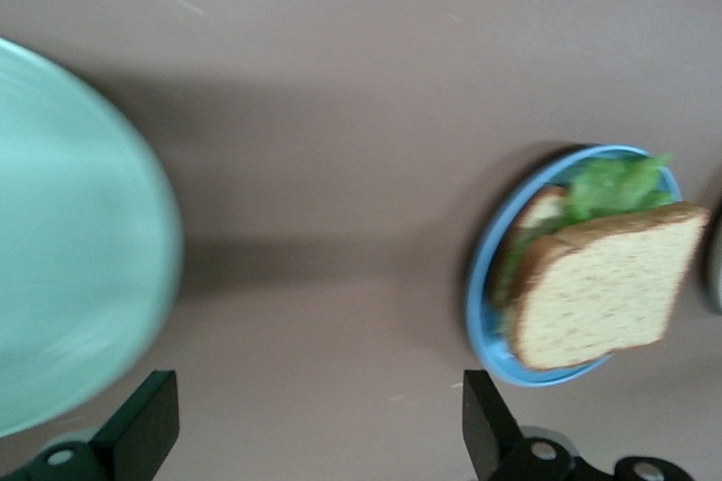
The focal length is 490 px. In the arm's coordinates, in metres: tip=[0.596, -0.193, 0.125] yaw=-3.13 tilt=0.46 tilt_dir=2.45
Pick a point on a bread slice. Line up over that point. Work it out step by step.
Bread slice: pixel (596, 285)
Spot straight below the gripper: (251, 227)
Offset right in the image ~ 0.211 m
Offset up in the image ~ -0.057 m
Image right, in the arm's axes = (cos(yaw), sin(yaw)) = (cos(-3.13), sin(-3.13)) = (-1.000, -0.012)
Image up, in the arm's axes = (-sin(yaw), cos(yaw)) = (0.012, -1.000)
Move = offset right * image right + offset up * image up = 0.211 * (-1.000, -0.012) + (-0.057) * (0.012, -1.000) = (-0.212, 0.054) m
Target = tip + move = (0.596, -0.193) + (-0.212, 0.054) = (0.384, -0.139) m
Length of the move = sqrt((-0.212)**2 + 0.054**2) = 0.219 m
Lined up to begin with (within 0.02 m)? 0.219 >= 0.02, so no
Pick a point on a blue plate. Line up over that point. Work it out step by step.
Blue plate: pixel (482, 320)
Spot straight below the gripper: (251, 227)
Offset right in the image ~ 0.155 m
Offset up in the image ~ -0.097 m
Image right, in the arm's axes = (cos(yaw), sin(yaw)) = (cos(-3.13), sin(-3.13)) = (-1.000, -0.012)
Image up, in the arm's axes = (-sin(yaw), cos(yaw)) = (0.012, -1.000)
Move = offset right * image right + offset up * image up = 0.155 * (-1.000, -0.012) + (-0.097) * (0.012, -1.000) = (-0.156, 0.095) m
Target = tip + move = (0.596, -0.193) + (-0.156, 0.095) = (0.440, -0.098) m
Length of the move = sqrt((-0.156)**2 + 0.095**2) = 0.183 m
Lined up to begin with (within 0.02 m)? 0.183 >= 0.02, so no
